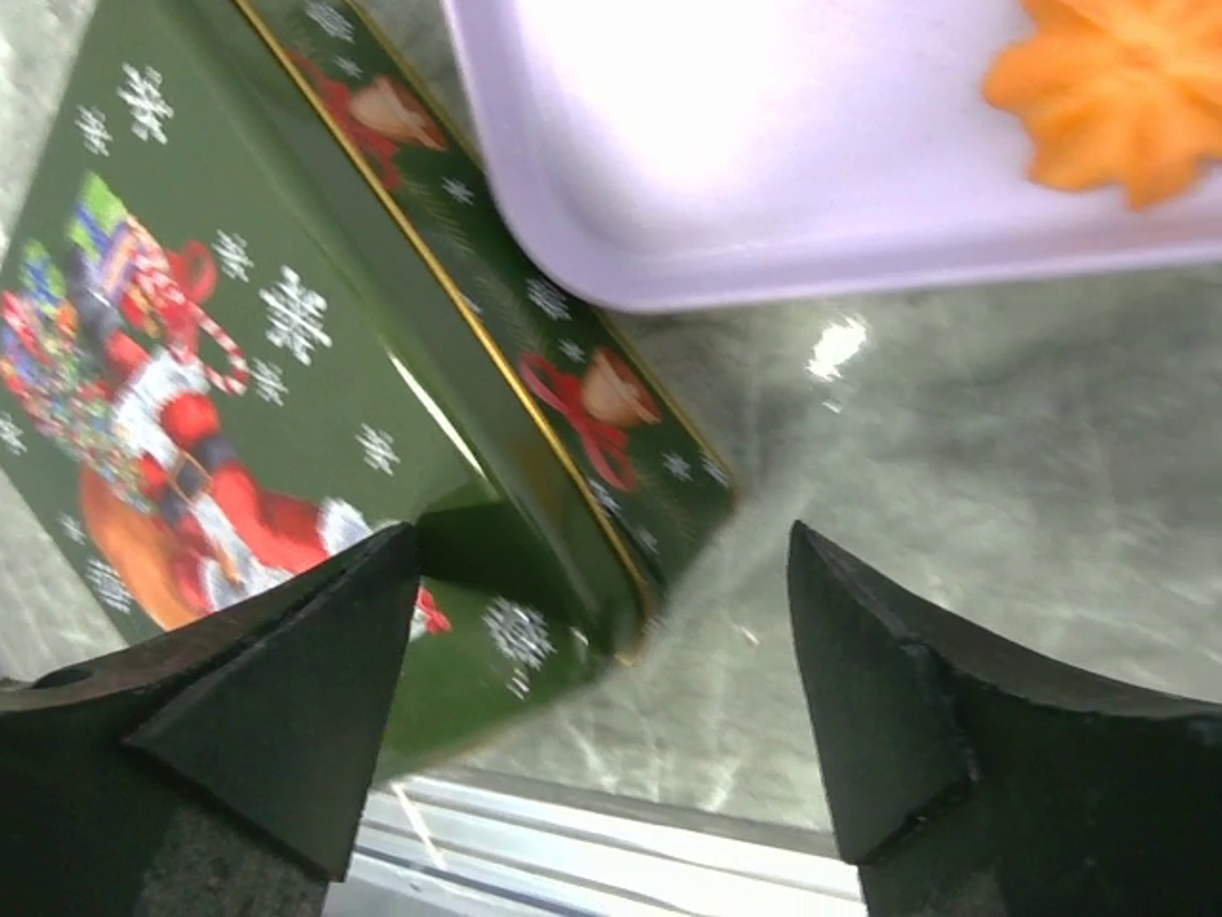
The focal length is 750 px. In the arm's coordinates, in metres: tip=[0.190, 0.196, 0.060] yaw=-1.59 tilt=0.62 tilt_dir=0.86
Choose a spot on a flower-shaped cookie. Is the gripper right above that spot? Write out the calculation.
Flower-shaped cookie: pixel (1114, 86)
Where the gripper would land: (599, 547)
Error right in the image ≈ 0.068 m
Error up in the image ≈ 0.082 m
Image right, in the arm's axes = (cos(yaw), sin(yaw)) = (cos(-1.59), sin(-1.59)) = (-0.019, -1.000)
Image up, in the arm's axes = (-sin(yaw), cos(yaw)) = (1.000, -0.019)
Move = error right × image right + error up × image up = 0.068 × (-0.019, -1.000) + 0.082 × (1.000, -0.019) = (0.081, -0.070) m
New position = tip + move = (0.190, 0.196) + (0.081, -0.070) = (0.271, 0.126) m
Length of the move = √(0.081² + (-0.070)²) = 0.107 m
Lined up (within 0.02 m)? 0.107 ≥ 0.02, so no
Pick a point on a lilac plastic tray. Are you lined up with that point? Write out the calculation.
Lilac plastic tray: pixel (690, 153)
Where the gripper would land: (599, 547)
Error right in the image ≈ -0.004 m
Error up in the image ≈ 0.068 m
Image right, in the arm's axes = (cos(yaw), sin(yaw)) = (cos(-1.59), sin(-1.59)) = (-0.019, -1.000)
Image up, in the arm's axes = (-sin(yaw), cos(yaw)) = (1.000, -0.019)
Move = error right × image right + error up × image up = -0.004 × (-0.019, -1.000) + 0.068 × (1.000, -0.019) = (0.068, 0.003) m
New position = tip + move = (0.190, 0.196) + (0.068, 0.003) = (0.258, 0.199) m
Length of the move = √(0.068² + 0.003²) = 0.068 m
Lined up (within 0.02 m)? 0.068 ≥ 0.02, so no
